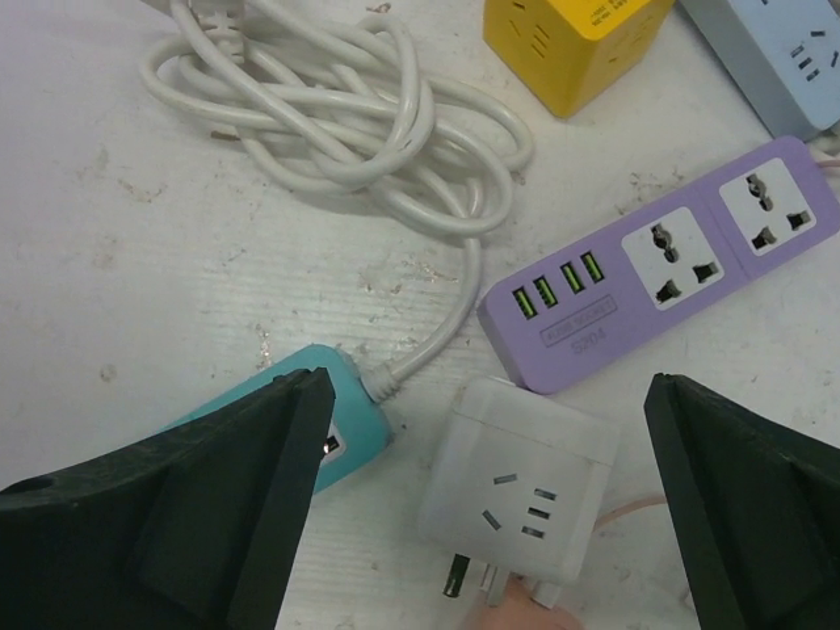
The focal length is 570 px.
how much further does the gripper need to advance to be level with the purple power strip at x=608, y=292
Measure in millimetres. Roughly is fine.
Answer: 71 mm
Lateral offset, tool tip to the purple power strip (millimetres)? Roughly is fine.
Answer: Right 47 mm
How far is the yellow cube displaced sideways from the gripper fingers (millimetres)? Roughly is fine.
Answer: Right 31 mm
How far in front of the tool tip does the yellow cube sit along the approach axis, ignoring sideways offset (millimetres)? Roughly is fine.
Answer: 137 mm
